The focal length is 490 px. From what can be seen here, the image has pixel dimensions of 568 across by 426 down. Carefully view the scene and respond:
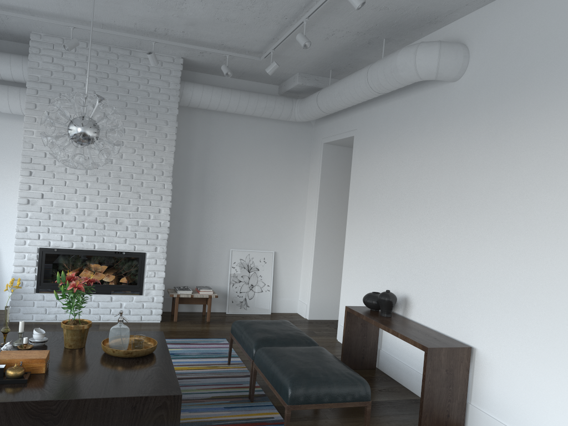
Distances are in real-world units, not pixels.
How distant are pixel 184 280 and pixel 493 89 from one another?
454 cm

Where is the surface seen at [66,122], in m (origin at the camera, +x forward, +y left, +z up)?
(3.23, 1.43, 0.60)

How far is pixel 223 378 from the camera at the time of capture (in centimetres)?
424

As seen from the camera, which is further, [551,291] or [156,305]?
[156,305]

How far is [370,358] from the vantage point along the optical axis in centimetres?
486

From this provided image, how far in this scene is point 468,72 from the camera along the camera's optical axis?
3.96 metres

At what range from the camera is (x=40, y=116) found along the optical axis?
5481 millimetres

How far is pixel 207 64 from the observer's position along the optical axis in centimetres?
614

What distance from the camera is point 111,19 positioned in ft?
15.9

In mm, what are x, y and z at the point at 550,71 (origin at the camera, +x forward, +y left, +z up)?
(3188, -1727, 918)

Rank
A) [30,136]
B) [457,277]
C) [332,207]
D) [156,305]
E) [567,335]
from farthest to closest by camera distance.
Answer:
[332,207], [156,305], [30,136], [457,277], [567,335]

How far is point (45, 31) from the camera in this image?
17.6 ft

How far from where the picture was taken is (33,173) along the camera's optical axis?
18.0 feet

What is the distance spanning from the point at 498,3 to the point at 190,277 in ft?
15.8

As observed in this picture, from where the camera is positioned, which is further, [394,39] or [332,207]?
[332,207]

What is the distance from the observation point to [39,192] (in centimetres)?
550

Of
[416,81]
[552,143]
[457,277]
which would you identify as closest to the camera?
[552,143]

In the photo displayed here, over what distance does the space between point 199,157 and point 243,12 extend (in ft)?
8.53

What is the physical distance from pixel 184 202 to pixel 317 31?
2.98m

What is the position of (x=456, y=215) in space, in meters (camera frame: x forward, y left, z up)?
(3.97, -1.39, -0.02)

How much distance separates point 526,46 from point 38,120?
4.86 m

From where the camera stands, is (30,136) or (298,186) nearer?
(30,136)

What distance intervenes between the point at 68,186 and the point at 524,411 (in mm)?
4937
